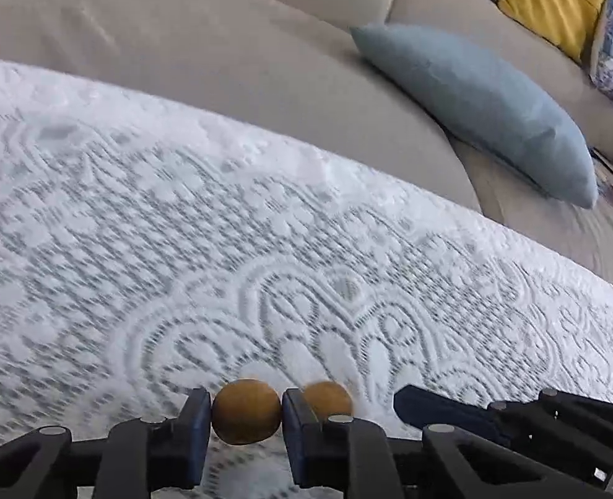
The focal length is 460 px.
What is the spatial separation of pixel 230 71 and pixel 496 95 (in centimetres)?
40.0

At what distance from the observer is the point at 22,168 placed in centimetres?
23.1

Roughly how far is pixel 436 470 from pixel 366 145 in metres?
0.42

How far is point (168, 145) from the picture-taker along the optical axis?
31.0 cm

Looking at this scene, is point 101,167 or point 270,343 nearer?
point 270,343

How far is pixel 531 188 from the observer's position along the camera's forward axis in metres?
0.66

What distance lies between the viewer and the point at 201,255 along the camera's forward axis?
24.4 centimetres

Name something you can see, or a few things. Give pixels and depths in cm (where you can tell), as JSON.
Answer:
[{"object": "small round brown fruit", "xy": [246, 411], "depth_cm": 13.9}, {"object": "beige sofa", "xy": [187, 20], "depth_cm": 52.3}, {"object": "white lace tablecloth", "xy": [64, 224]}, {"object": "light blue cushion", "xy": [485, 106], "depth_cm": 62.5}]

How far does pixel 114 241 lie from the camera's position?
0.734 feet

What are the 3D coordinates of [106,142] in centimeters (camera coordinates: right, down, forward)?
(-13.1, -7.4, 28.2)

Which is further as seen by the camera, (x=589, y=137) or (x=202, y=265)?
(x=589, y=137)

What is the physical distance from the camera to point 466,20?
105.7 centimetres

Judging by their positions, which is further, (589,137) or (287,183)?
(589,137)

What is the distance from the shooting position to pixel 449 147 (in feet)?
2.09

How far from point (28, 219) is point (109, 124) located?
0.390 ft

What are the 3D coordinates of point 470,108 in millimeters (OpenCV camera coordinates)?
(245, -210, 631)

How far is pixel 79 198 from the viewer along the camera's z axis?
234 mm

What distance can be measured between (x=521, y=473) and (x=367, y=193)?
0.32 metres
